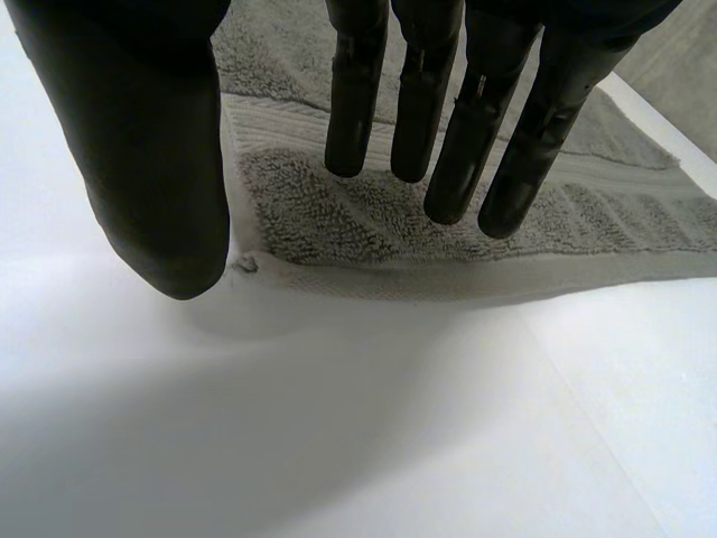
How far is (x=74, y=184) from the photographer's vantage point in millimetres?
131

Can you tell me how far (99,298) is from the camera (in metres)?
0.114

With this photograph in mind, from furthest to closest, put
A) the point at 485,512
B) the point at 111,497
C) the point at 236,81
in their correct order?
the point at 236,81 > the point at 485,512 > the point at 111,497

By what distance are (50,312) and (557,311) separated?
0.177 meters

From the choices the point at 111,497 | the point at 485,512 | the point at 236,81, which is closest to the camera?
the point at 111,497

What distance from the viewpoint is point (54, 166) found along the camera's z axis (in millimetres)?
132

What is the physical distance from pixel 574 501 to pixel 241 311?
117mm

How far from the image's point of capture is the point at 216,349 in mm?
118

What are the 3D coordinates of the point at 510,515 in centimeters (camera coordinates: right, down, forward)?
(4.4, 7.0, 12.4)

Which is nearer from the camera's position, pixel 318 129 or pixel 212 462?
pixel 212 462

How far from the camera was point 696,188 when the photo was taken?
14.41 inches

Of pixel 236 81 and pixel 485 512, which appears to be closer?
pixel 485 512

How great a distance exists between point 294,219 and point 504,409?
9.4 centimetres

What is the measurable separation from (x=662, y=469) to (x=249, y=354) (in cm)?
15.3

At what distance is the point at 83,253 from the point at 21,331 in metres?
0.025

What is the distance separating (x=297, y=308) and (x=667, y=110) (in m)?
0.674

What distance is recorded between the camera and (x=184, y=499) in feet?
0.315

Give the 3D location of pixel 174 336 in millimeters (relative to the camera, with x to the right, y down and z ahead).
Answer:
(-48, 19, 117)

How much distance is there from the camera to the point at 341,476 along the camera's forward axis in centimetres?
11.1

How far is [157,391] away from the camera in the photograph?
107mm

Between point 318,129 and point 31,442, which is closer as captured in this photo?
point 31,442

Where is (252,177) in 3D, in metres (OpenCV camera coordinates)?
(-0.035, -0.031, 0.154)

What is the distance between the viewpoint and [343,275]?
0.482 ft
